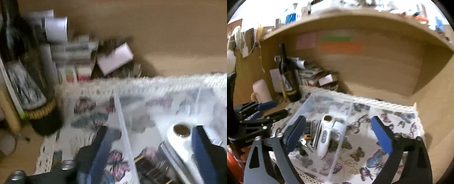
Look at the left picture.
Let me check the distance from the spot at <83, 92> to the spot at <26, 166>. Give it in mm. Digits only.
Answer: 188
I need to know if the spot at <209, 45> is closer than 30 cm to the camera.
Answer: no
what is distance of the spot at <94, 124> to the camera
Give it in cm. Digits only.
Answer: 33.6
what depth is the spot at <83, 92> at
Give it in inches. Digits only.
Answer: 14.7
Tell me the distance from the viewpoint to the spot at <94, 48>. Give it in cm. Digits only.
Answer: 33.6
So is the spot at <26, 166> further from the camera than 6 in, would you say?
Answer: yes
